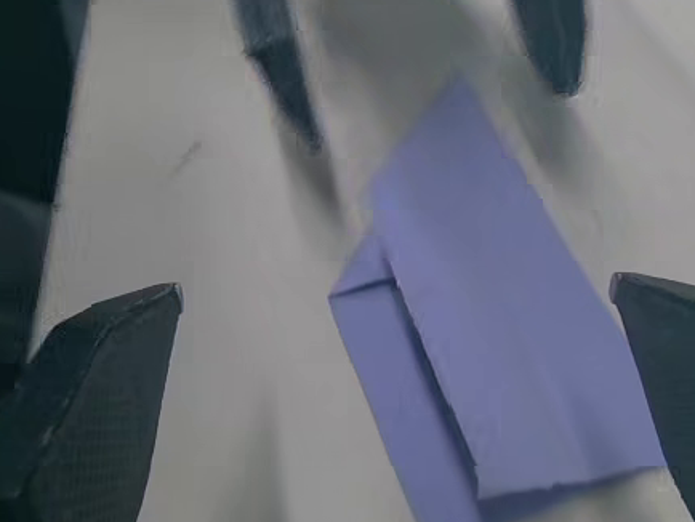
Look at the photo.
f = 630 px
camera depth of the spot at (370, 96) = 22.2 cm
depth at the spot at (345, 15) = 24.0 cm
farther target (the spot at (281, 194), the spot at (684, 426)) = the spot at (281, 194)
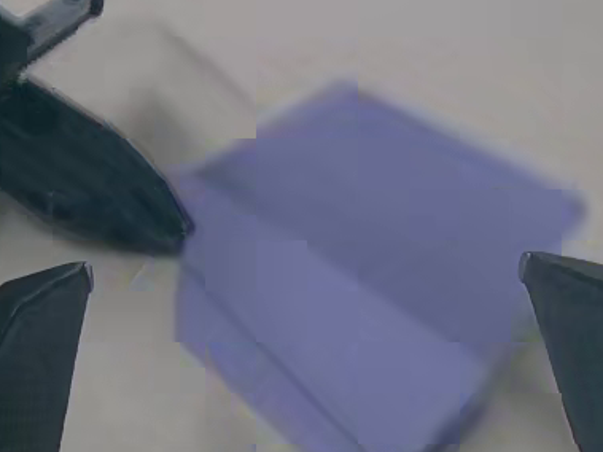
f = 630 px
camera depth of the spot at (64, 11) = 20.7 cm
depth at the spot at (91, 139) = 19.0 cm
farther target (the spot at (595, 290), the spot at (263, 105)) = the spot at (263, 105)
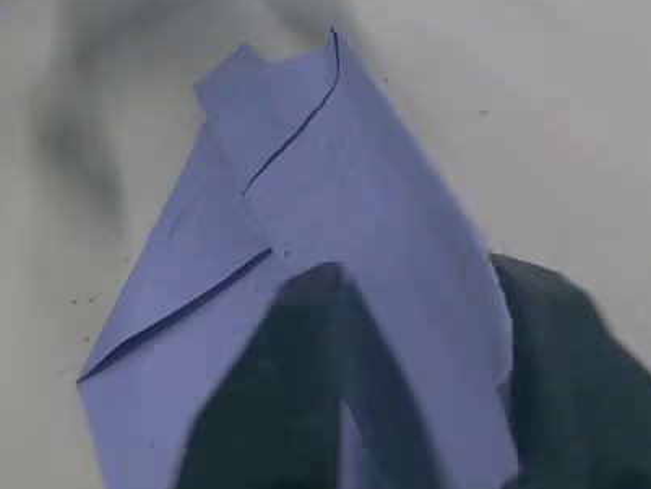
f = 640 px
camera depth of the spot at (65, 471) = 12.1 cm
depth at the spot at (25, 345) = 14.3 cm
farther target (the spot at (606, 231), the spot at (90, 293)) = the spot at (90, 293)
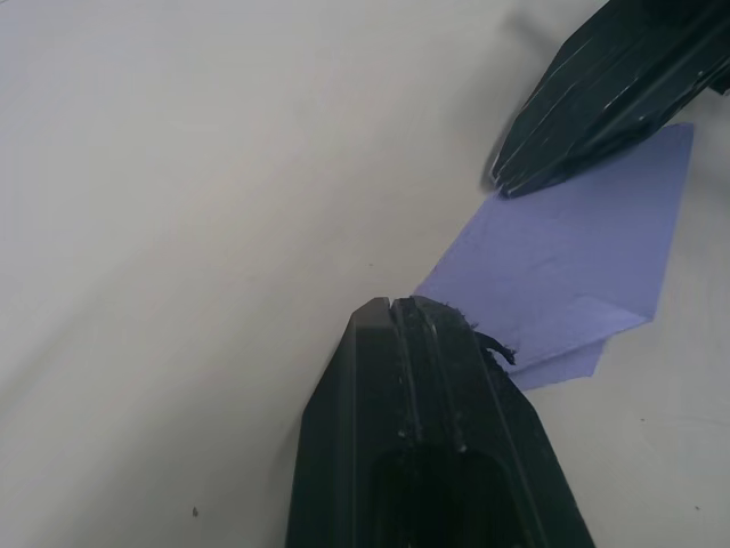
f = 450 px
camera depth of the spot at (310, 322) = 9.5 cm
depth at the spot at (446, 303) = 9.7 cm
